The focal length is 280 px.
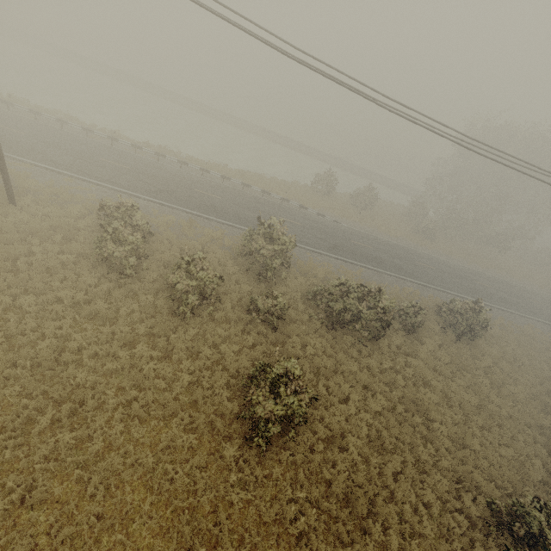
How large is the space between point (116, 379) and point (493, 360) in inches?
891

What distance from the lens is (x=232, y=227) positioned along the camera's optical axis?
2080 cm

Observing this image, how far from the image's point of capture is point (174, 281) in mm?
12000

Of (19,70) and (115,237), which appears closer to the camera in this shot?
(115,237)

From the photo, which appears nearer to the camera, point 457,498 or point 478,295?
point 457,498

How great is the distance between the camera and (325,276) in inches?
792

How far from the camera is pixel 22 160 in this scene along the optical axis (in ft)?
59.1

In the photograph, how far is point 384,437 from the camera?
1135cm

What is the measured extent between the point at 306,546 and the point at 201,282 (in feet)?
32.0

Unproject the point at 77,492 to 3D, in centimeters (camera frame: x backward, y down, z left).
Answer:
(-747, 587, 538)

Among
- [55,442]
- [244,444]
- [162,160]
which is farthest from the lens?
[162,160]

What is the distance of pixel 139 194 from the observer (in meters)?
19.7

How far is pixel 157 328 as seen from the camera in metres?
11.6

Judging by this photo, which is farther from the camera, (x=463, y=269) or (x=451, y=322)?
(x=463, y=269)

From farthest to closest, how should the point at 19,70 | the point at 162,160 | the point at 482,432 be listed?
the point at 19,70 > the point at 162,160 > the point at 482,432

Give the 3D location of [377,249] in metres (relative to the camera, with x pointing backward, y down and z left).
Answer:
(-26.73, -2.55, -9.90)

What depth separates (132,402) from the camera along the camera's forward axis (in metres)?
9.61

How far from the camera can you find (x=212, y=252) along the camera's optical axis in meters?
16.9
